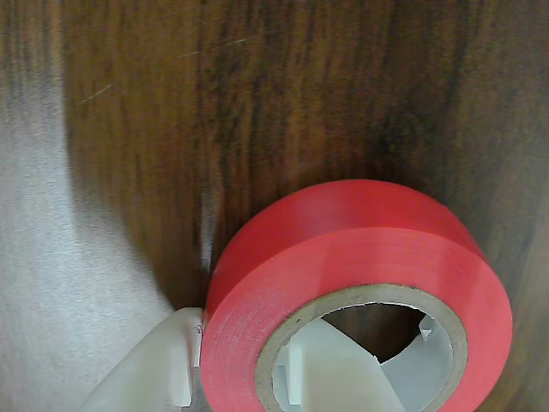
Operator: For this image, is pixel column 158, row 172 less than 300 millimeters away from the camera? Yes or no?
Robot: yes
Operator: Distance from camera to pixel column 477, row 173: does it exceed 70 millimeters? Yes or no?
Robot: yes
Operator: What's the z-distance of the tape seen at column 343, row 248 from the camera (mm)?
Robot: 90
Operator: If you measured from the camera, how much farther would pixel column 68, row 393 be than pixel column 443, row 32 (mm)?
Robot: 40
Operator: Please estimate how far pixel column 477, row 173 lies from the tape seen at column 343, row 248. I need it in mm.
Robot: 62
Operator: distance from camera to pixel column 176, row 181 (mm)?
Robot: 114
